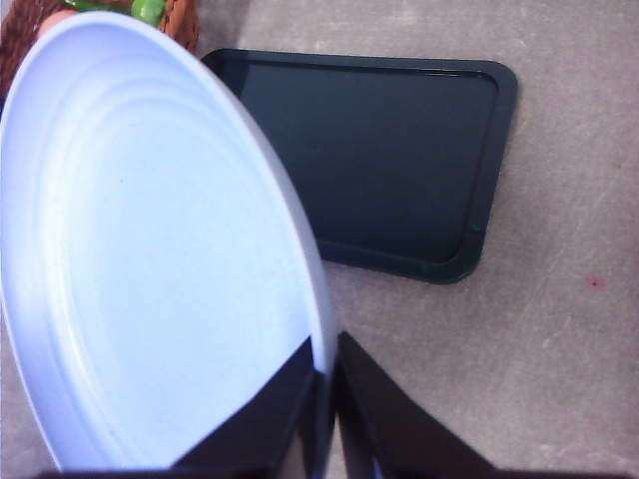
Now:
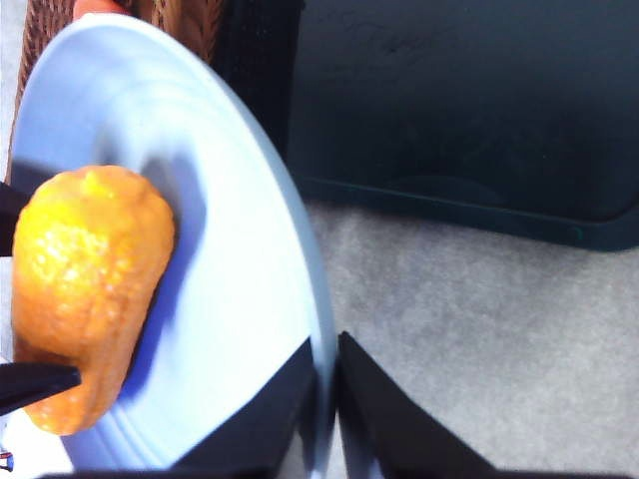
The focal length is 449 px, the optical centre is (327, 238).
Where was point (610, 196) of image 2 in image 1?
[441, 251]
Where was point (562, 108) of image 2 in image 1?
[416, 198]
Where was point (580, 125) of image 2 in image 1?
[426, 209]
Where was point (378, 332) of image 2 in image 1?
hidden
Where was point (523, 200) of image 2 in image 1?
[392, 250]
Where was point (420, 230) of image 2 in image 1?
[324, 267]
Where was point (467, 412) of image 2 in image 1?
hidden
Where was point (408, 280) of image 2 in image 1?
hidden
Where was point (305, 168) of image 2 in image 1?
hidden
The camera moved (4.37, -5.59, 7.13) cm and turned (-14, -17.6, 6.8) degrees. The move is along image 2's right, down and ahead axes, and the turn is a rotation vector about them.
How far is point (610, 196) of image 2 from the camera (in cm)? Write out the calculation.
Same point in image 1: (441, 251)
Lens distortion: small
With the camera's turn undone = (441, 251) rotated by (14, 17.6, -6.8) degrees = (606, 107)
Parallax in y = 107 - 196 = -89 px
Pixels from centre = 107 - 238 = -131 px
Depth = (focal length × move down - pixels from centre × move ahead) / parallax = (449 × (-5.59) - (-131) × 7.13) / (-89) = (-2509.91 - (-934.03)) / (-89) = -1575.88 / (-89) = 17.7 cm
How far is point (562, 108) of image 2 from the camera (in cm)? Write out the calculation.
Same point in image 1: (416, 198)
Lens distortion: small
With the camera's turn undone = (416, 198) rotated by (14, 17.6, -6.8) degrees = (571, 48)
Parallax in y = 48 - 108 = -60 px
Pixels from centre = 48 - 238 = -190 px
Depth = (focal length × move down - pixels from centre × move ahead) / parallax = (449 × (-5.59) - (-190) × 7.13) / (-60) = (-2509.91 - (-1354.7)) / (-60) = -1155.21 / (-60) = 19.3 cm
